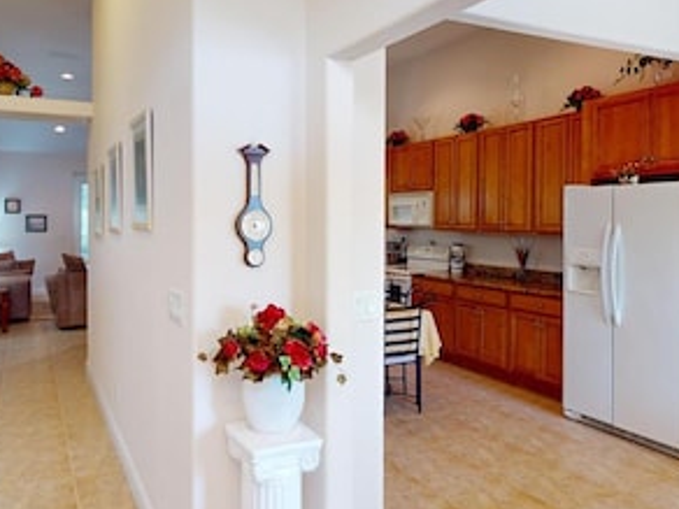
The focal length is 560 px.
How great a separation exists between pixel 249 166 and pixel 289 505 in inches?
44.1

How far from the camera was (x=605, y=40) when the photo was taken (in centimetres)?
290

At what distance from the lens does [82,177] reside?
33.8ft

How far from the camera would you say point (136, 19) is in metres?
2.71

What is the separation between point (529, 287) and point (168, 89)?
382 cm

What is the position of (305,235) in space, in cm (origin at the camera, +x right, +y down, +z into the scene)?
(-14, -7, 203)

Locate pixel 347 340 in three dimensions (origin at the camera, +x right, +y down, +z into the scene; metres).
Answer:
(0.01, 0.30, 2.03)

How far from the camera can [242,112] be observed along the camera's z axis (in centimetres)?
191

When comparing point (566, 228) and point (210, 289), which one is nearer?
point (210, 289)

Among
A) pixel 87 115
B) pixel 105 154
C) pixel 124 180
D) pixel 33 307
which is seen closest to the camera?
pixel 124 180

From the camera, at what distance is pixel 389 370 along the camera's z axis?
18.0ft

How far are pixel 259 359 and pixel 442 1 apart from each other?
112cm

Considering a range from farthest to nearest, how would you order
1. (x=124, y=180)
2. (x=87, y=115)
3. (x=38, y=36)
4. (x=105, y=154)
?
(x=38, y=36) > (x=87, y=115) > (x=105, y=154) > (x=124, y=180)

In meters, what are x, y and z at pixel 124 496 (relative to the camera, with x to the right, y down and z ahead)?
(-1.13, 1.25, 2.83)

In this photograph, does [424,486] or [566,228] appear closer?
[424,486]

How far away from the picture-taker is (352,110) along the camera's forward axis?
6.55 ft

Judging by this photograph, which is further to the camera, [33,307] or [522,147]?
[33,307]

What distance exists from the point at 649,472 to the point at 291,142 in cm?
295

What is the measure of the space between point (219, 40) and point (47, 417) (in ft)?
10.7

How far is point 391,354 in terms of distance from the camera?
4078 mm

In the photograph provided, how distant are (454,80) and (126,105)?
164 inches

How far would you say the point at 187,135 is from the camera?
74.2 inches

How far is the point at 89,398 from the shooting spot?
169 inches
